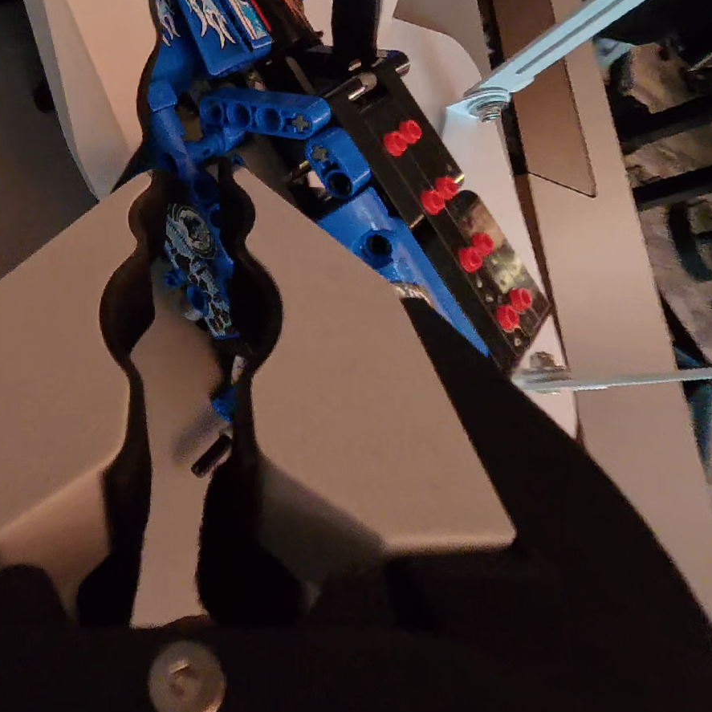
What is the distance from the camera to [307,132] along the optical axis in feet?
0.449

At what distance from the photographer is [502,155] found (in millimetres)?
382

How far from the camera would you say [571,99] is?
19.18 inches

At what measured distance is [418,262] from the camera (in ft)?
0.486

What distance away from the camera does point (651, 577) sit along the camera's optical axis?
0.074 meters

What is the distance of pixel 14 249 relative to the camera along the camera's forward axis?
158 mm

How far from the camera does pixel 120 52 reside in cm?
11.4

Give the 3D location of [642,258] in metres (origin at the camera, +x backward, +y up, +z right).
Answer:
(-0.517, 0.077, 0.195)

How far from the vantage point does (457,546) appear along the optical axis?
0.072 meters

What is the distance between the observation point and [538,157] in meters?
0.423
